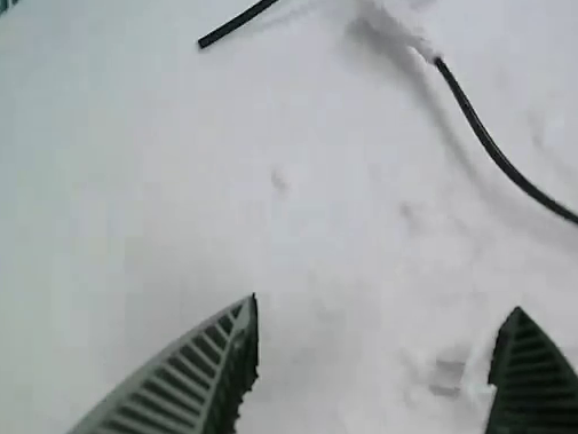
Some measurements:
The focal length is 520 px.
[request] In this picture, how far from the camera is the small plug at [390, 14]? Reply in plain English.
[reply] Close to 8.8 inches.
[request] In this picture, how far from the camera is the point at [13, 195]? Reply in plain English.
[reply] Close to 14.0 inches.
[request] In this picture, how far from the camera is the point at [346, 381]? Reply in plain English.
[reply] Close to 8.8 inches.
[request] In this picture, how far from the camera is the point at [149, 15]? Reply in plain English.
[reply] Close to 12.8 inches.
